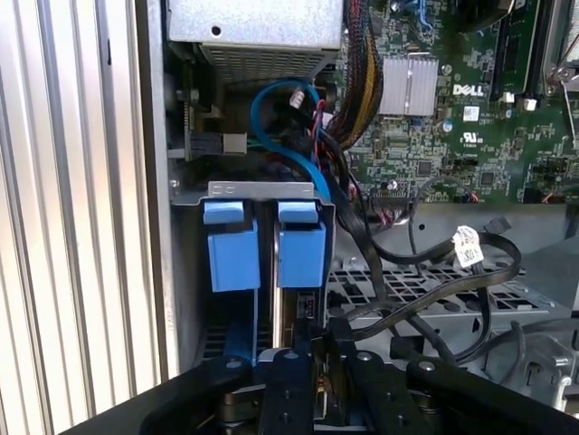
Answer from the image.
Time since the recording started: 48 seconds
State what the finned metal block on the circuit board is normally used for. It is a heatsink, normally used to draw heat away from a chip.
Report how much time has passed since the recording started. 48 seconds
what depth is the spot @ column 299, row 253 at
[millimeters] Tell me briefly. Depth: 158 mm.
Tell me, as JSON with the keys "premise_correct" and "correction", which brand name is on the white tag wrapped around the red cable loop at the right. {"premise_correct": false, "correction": "The cable loop with the white tag is black, not red."}
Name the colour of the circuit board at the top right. The circuit board is green.
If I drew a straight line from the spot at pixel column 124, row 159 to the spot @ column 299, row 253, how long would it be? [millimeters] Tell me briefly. About 208 mm apart.
